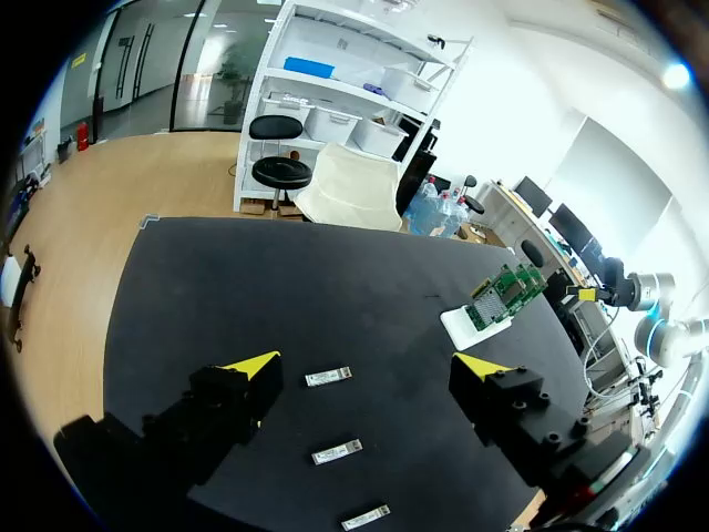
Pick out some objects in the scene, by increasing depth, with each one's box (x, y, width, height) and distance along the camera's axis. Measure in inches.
- green circuit board: [466, 264, 81, 66]; 13.2 in
- white plastic stand: [440, 305, 73, 46]; 16.2 in
- white plastic storage bin: [261, 93, 54, 31]; 37.6 in
- black stool: [249, 115, 63, 96]; 38.4 in
- white storage shelf: [265, 68, 162, 54]; 39.5 in
- white plastic storage bin: [381, 66, 58, 46]; 43.4 in
- white plastic storage bin: [305, 105, 57, 39]; 46.2 in
- beige chair: [294, 143, 107, 89]; 50.3 in
- white plastic storage bin: [352, 120, 57, 38]; 52.7 in
- black stool: [521, 239, 23, 29]; 76.2 in
- clear plastic water bottle: [424, 191, 30, 46]; 79.6 in
- clear plastic water bottle: [441, 197, 28, 41]; 80.7 in
- clear plastic water bottle: [403, 176, 35, 45]; 81.2 in
- black stool: [462, 175, 23, 40]; 92.3 in
- black computer monitor: [514, 176, 38, 41]; 98.7 in

